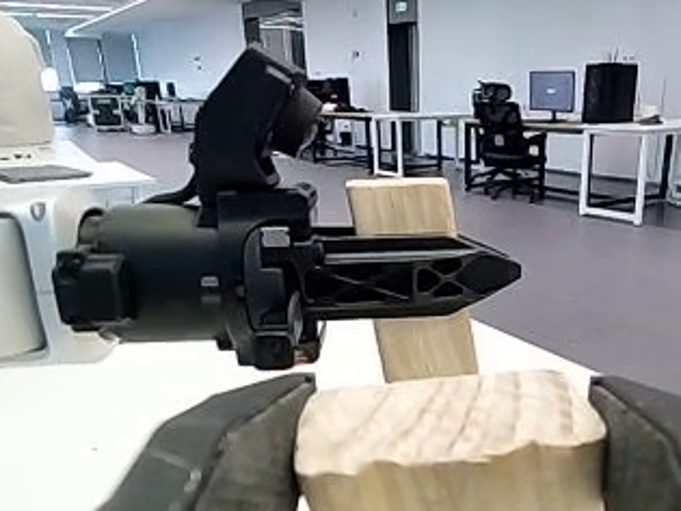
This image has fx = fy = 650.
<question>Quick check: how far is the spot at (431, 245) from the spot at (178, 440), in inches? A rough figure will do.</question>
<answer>6 inches</answer>
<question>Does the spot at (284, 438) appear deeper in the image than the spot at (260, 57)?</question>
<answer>no</answer>
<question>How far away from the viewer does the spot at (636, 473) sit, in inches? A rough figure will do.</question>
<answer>3 inches</answer>
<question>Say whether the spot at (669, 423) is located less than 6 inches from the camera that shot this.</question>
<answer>yes</answer>
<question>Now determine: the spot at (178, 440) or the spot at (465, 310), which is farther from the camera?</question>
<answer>the spot at (465, 310)</answer>
